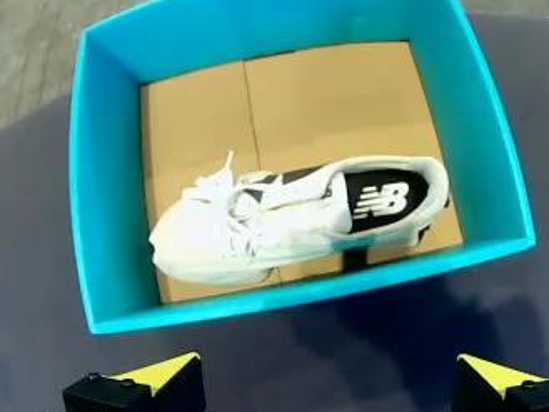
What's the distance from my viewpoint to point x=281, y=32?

37.4cm

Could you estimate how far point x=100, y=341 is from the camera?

39.6cm

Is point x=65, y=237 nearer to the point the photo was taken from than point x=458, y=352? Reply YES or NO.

NO

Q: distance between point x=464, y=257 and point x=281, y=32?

31.2cm

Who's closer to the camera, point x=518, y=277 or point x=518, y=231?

point x=518, y=231

